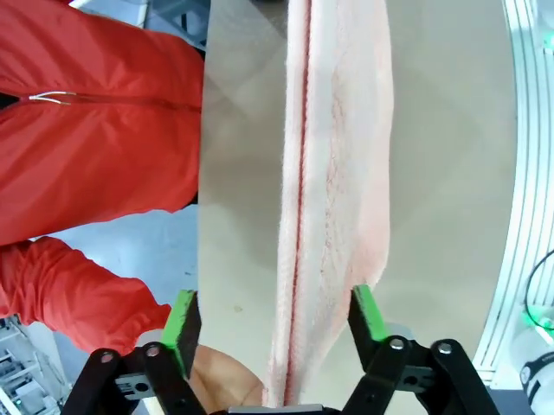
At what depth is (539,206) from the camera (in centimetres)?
51.7

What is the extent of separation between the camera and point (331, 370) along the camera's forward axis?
0.588 meters

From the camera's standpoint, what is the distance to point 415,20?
44.3 cm

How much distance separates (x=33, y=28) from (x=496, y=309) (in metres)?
1.002

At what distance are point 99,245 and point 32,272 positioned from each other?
6.505 feet

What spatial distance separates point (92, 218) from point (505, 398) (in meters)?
1.127

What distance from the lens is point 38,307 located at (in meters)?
0.347

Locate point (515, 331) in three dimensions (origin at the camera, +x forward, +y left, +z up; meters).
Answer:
(0.556, -0.572, -0.285)

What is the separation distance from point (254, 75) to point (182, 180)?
25.7 centimetres

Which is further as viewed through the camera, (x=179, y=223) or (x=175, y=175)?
(x=179, y=223)

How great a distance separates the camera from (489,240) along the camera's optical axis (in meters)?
0.449

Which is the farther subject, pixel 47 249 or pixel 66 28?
pixel 47 249

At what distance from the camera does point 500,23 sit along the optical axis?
38.0cm

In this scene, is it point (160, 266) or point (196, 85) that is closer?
point (196, 85)

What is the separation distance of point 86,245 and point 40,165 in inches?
86.16

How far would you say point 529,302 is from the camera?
1.764ft

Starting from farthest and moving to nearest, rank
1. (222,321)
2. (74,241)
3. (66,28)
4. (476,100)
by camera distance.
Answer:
(74,241), (222,321), (476,100), (66,28)

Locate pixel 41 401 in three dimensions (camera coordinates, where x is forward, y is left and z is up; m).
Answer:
(2.855, 3.255, -2.620)

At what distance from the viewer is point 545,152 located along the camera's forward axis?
496mm

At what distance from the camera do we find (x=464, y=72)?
42.8 centimetres

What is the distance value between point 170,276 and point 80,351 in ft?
5.894

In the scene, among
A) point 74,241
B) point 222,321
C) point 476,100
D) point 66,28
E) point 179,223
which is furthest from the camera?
point 74,241

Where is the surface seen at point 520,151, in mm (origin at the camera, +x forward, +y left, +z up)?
(521, -525, 131)
